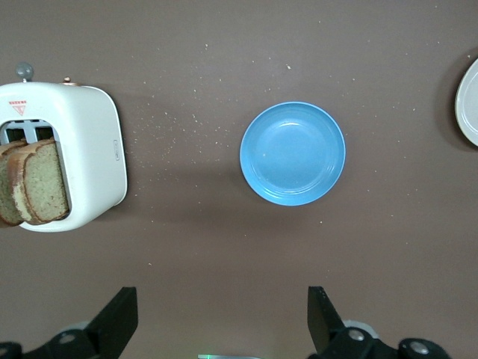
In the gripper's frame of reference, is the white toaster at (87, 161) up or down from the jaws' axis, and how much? 7.0 cm up
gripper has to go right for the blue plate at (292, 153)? Yes
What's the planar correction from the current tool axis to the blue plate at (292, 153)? 10.8 cm right, 8.3 cm up
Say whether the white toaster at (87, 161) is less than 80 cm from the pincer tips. Yes
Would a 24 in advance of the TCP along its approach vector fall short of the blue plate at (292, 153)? No
